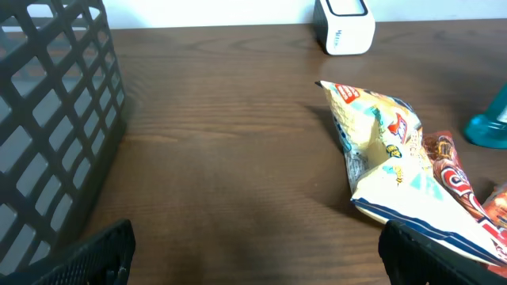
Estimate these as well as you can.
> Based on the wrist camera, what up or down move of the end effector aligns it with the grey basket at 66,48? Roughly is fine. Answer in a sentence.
In the gripper frame, the vertical correction needed to align with the grey basket is 5 cm up.
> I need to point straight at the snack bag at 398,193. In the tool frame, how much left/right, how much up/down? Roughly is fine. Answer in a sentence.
To center the snack bag at 398,193 on the tool axis, the gripper moves 10 cm right and 4 cm down.
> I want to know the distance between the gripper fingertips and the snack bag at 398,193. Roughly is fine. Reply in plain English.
Straight-line range from the fingertips to the snack bag at 398,193: 14 cm.
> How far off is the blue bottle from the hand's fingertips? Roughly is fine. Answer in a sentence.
Measured at the fingertips, my distance to the blue bottle is 35 cm.
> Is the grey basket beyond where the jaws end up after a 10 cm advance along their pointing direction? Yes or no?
Yes
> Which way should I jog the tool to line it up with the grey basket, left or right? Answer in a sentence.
In the photo, the grey basket is found to the left of the gripper.
